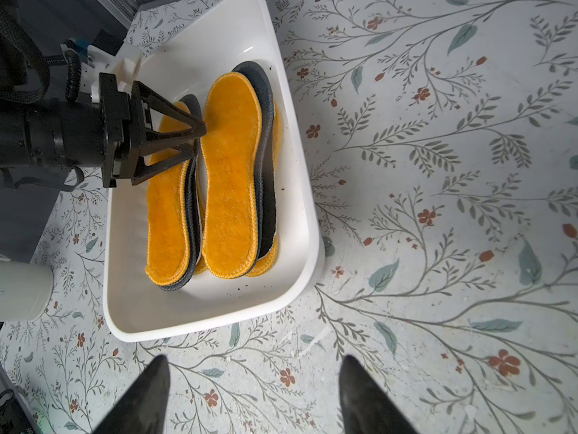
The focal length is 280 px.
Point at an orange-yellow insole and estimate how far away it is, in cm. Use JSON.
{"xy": [231, 139], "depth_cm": 31.9}
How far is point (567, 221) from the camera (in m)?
0.198
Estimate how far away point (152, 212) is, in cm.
34.5
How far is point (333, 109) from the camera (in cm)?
31.6
